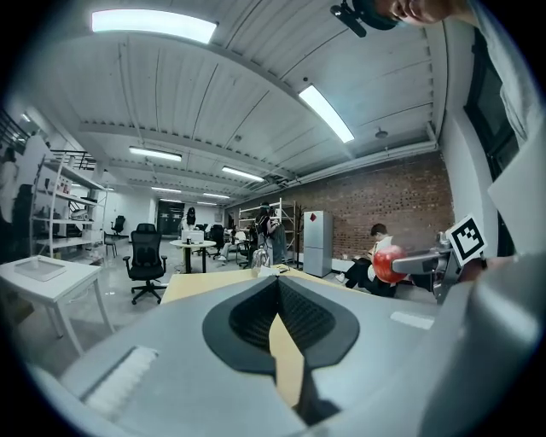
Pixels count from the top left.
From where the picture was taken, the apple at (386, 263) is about 20 centimeters away.
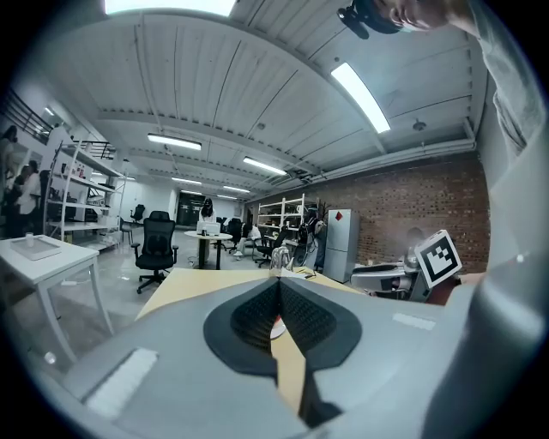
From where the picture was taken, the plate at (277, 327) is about 34 centimeters away.
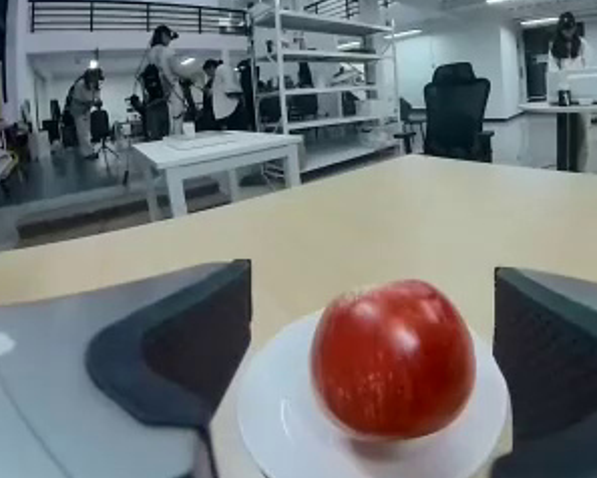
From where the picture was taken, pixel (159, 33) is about 270 centimeters away.
